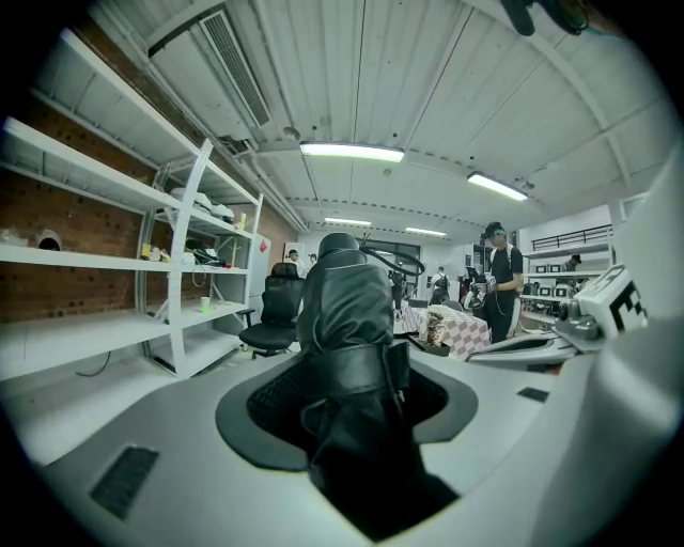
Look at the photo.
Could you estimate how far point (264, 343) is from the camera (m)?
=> Estimated at 1.229 m.
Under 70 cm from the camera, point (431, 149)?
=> nope
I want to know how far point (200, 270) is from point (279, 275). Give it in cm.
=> roughly 83.9 cm
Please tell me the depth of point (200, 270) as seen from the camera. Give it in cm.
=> Estimated at 103.4 cm.
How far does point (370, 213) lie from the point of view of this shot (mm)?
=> Estimated at 3842 mm.
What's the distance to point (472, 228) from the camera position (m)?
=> Approximately 3.879 m.
